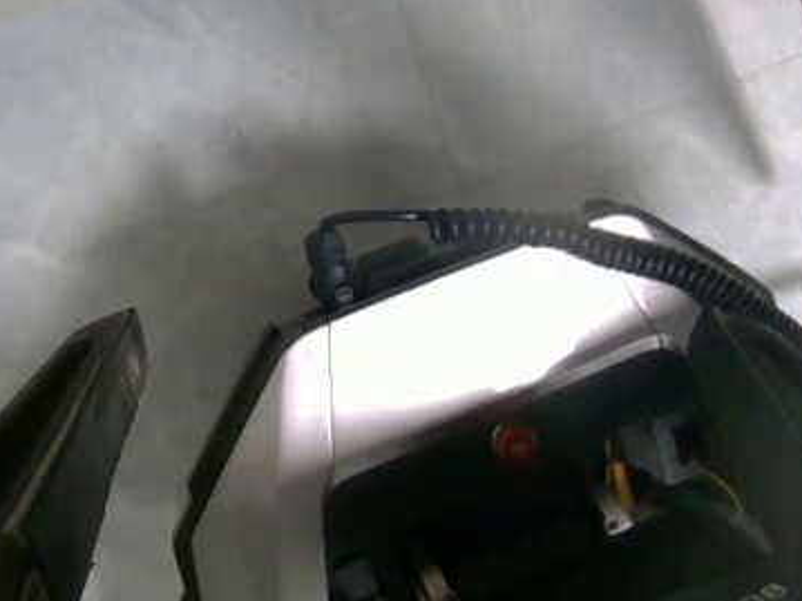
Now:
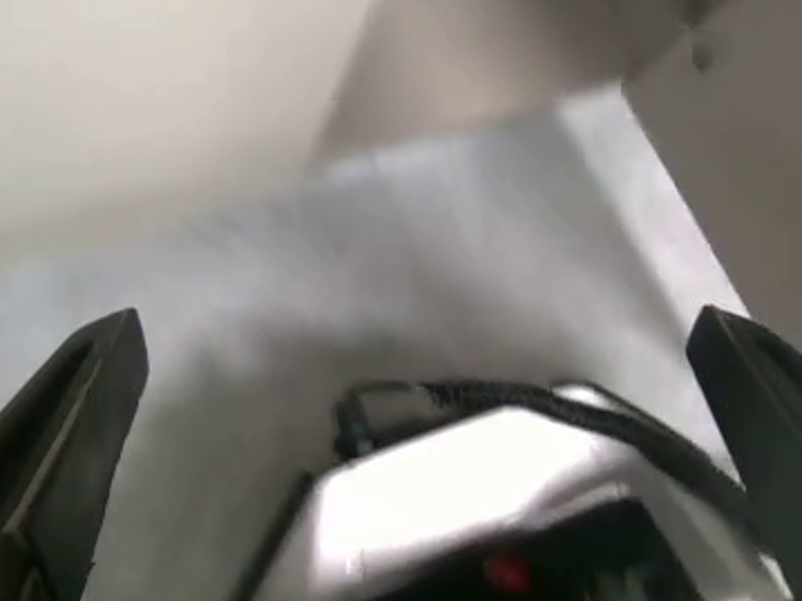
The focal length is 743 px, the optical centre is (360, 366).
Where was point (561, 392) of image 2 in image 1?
[598, 223]
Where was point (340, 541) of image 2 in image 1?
[316, 412]
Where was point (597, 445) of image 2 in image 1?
[638, 289]
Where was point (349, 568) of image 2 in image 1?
[328, 441]
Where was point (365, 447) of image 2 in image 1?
[345, 297]
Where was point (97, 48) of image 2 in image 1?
out of view
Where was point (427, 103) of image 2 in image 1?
out of view
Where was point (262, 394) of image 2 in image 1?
[232, 212]
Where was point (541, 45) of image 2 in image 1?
out of view
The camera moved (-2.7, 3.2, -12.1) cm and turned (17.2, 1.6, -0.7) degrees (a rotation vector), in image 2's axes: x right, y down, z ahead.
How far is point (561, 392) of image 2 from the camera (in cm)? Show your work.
Match in image 1: (598, 223)
Lens distortion: small
With the camera's turn undone = (598, 223) rotated by (-17.2, -1.6, 0.7) degrees = (573, 451)
Parallax in y = 451 - 392 = 59 px
Pixels from centre = 451 - 366 = 85 px
Depth = (focal length * move down - pixels from centre * move ahead) / parallax = (743 * 3.2 - 85 * (-12.1)) / 59 = (2377.6 - (-1028.5)) / 59 = 3406.1 / 59 = 57.7 cm
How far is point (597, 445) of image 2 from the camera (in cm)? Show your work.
Match in image 1: (638, 289)
Lens distortion: small
With the camera's turn undone = (638, 289) rotated by (-17.2, -1.6, 0.7) degrees = (618, 517)
Parallax in y = 517 - 445 = 72 px
Pixels from centre = 517 - 366 = 151 px
Depth = (focal length * move down - pixels from centre * move ahead) / parallax = (743 * 3.2 - 151 * (-12.1)) / 72 = (2377.6 - (-1827.1)) / 72 = 4204.7 / 72 = 58.4 cm
